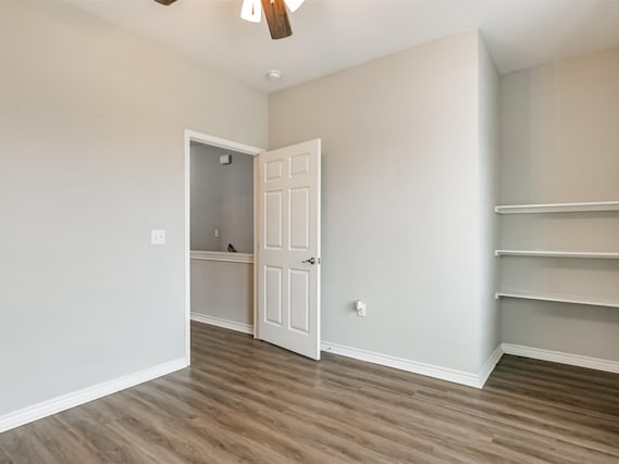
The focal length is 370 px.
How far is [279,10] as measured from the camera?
207 cm

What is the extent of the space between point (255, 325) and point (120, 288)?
5.31 ft

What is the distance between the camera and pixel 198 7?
8.14ft

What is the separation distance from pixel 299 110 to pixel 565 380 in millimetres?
3334

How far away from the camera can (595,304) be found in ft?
9.73

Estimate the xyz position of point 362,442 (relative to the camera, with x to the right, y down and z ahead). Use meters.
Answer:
(0.29, 1.17, 2.04)

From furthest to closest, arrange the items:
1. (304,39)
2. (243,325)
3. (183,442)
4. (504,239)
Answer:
(243,325), (504,239), (304,39), (183,442)

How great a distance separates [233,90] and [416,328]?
2805 mm

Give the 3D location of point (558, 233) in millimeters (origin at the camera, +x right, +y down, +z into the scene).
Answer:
(2219, 10, 3310)

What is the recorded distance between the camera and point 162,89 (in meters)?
3.00

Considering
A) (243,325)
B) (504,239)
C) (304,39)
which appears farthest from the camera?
(243,325)

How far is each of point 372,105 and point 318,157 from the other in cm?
66

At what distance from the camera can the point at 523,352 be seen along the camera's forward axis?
348 cm

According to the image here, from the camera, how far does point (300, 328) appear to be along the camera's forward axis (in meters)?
3.47

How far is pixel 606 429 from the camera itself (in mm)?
2198

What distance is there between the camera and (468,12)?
2552 millimetres

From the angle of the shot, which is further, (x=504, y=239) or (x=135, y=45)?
(x=504, y=239)

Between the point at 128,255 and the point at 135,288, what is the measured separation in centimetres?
26

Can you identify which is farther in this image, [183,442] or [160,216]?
[160,216]

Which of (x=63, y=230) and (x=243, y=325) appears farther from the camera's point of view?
(x=243, y=325)

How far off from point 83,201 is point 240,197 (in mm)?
2416

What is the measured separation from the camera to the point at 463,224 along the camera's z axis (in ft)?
9.28

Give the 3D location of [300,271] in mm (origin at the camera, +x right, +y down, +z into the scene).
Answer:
(-84, 371, 3480)
